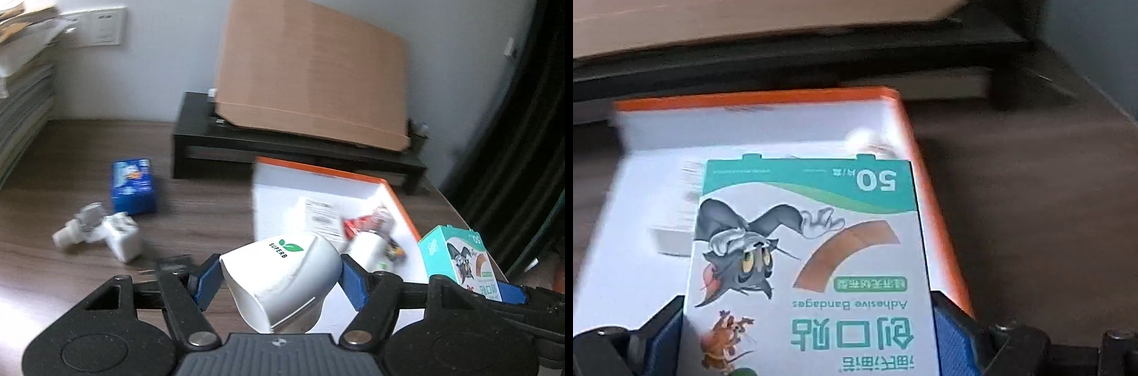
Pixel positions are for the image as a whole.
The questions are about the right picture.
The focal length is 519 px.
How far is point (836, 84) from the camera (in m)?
0.46
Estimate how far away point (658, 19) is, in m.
0.41
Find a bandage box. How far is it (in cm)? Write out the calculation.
Pixel: (809, 284)
Edge pixels: (686, 292), (931, 308)
Span in pixels = √((931 − 686)² + (308 − 292)²) = 246 px
True span ≈ 6.2 cm
Depth = focal length × true span ÷ span in pixels = 519 × 6.2 ÷ 246 = 13.1 cm
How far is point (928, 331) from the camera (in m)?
0.12
